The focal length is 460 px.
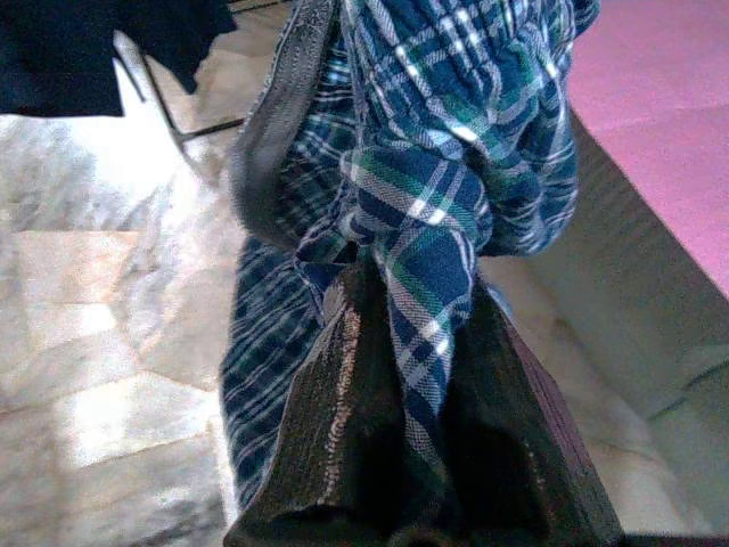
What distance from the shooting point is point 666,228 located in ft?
1.486

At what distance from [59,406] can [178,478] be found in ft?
0.942

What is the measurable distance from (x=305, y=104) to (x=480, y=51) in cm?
6.6

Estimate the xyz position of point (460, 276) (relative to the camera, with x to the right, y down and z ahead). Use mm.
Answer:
(14, 1, 66)

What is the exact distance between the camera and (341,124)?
127 mm

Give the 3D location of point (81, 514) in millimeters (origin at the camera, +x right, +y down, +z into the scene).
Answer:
(-457, 397, 747)

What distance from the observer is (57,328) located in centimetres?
94.9

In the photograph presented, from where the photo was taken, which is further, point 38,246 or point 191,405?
point 38,246

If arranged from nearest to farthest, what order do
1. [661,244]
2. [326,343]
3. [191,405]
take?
[326,343], [661,244], [191,405]

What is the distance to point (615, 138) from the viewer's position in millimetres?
506

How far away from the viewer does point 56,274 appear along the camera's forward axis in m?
1.035

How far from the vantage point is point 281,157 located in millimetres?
135

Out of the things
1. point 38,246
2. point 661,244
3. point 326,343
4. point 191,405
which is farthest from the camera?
point 38,246

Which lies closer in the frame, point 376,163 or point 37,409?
point 376,163

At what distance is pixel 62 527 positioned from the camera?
2.429ft

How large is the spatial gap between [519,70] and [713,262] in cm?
46.4

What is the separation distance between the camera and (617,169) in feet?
1.611

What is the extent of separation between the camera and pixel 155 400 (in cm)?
83.9

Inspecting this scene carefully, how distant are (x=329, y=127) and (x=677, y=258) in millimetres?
456

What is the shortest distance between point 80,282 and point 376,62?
1.132 m

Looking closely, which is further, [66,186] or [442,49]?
[66,186]

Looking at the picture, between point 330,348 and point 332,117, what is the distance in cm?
8.4

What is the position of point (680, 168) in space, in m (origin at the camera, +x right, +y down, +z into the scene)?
(0.337, -0.108, 0.488)
